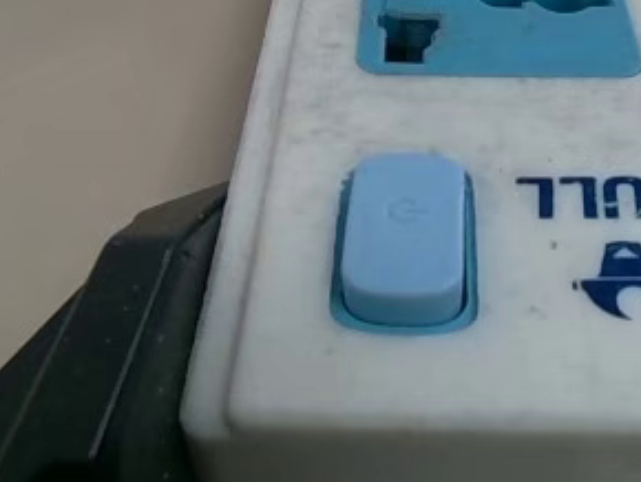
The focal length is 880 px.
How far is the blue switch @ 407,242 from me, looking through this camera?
About 7.7 cm.
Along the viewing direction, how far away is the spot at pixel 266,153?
About 9.1 cm.
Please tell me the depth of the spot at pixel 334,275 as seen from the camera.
About 7.9 cm.
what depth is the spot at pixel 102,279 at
About 7.6 cm.
